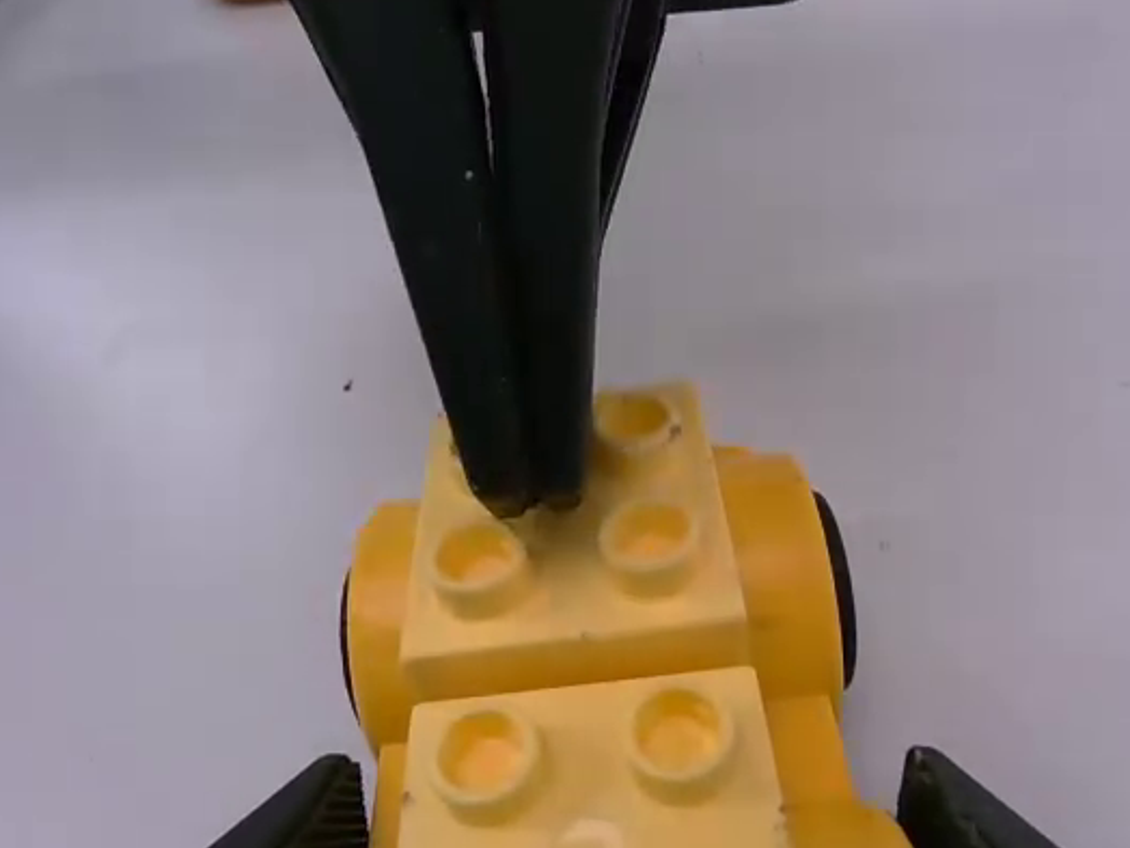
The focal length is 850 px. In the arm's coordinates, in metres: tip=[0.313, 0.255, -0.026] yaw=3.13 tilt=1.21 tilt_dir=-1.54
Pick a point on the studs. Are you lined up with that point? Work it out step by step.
Studs: at (652, 538)
Where the gripper would land if it went straight down: (627, 801)
Gap right in the image: about 0.006 m
Gap up in the image: about 0.017 m
Image right, in the arm's axes = (cos(yaw), sin(yaw)) = (cos(3.13), sin(3.13)) = (-1.000, 0.012)
Image up, in the arm's axes = (-sin(yaw), cos(yaw)) = (-0.012, -1.000)
Move = gap right * image right + gap up * image up = 0.006 * (-1.000, 0.012) + 0.017 * (-0.012, -1.000) = (-0.006, -0.017) m
Target = tip + move = (0.313, 0.255) + (-0.006, -0.017) = (0.307, 0.238) m
Length of the move = sqrt((-0.006)^2 + (-0.017)^2) = 0.018 m
Lined up (within 0.02 m)? 0.018 < 0.02, so yes
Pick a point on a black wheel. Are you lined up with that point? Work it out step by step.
Black wheel: at (839, 590)
Where the gripper would land if it went straight down: (627, 801)
Gap right in the image: about 0.028 m
Gap up in the image: about 0.023 m
Image right, in the arm's axes = (cos(yaw), sin(yaw)) = (cos(3.13), sin(3.13)) = (-1.000, 0.012)
Image up, in the arm's axes = (-sin(yaw), cos(yaw)) = (-0.012, -1.000)
Move = gap right * image right + gap up * image up = 0.028 * (-1.000, 0.012) + 0.023 * (-0.012, -1.000) = (-0.028, -0.023) m
Target = tip + move = (0.313, 0.255) + (-0.028, -0.023) = (0.285, 0.232) m
Length of the move = sqrt((-0.028)^2 + (-0.023)^2) = 0.036 m
Lined up (within 0.02 m)? 0.036 >= 0.02, so no
